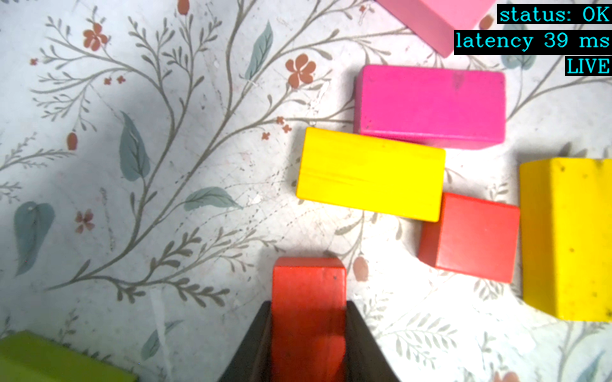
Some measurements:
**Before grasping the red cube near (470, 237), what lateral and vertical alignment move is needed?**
6.5 cm to the right, 3.4 cm up

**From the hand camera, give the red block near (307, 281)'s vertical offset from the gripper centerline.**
2.1 cm up

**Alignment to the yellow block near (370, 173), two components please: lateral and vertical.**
2.7 cm to the right, 5.4 cm up

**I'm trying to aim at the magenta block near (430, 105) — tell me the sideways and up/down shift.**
5.2 cm to the right, 7.7 cm up

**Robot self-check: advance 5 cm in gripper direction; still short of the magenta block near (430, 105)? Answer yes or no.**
No

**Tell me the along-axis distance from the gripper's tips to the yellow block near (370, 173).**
1.9 cm

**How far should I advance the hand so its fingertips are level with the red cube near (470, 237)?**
0.5 cm

